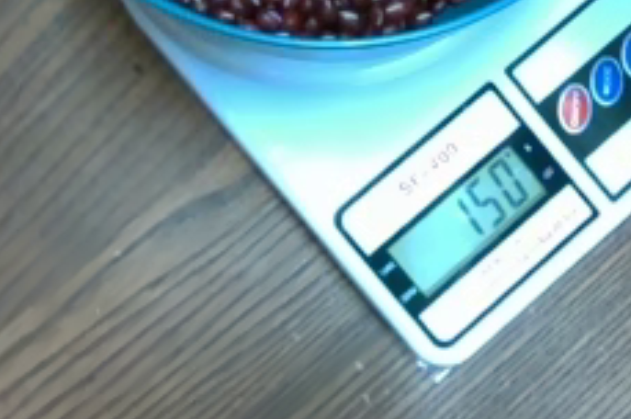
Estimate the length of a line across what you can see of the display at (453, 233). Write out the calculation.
Physical size ≈ 5.1 cm
Opposite edges: (407, 272), (530, 169)
Size in the image = √((530 − 407)² + (272 − 169)²) = 160 px
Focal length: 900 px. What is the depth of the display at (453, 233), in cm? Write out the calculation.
Depth = focal length × physical size / size in the image = 900 × 5.1 / 160 = 28.7 cm
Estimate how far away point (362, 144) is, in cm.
28.3
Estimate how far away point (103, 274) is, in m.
0.29
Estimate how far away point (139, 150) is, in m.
0.30
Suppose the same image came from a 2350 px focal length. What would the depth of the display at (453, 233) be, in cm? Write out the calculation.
Depth = focal length × physical size / size in the image = 2350 × 5.1 / 160 = 74.9 cm
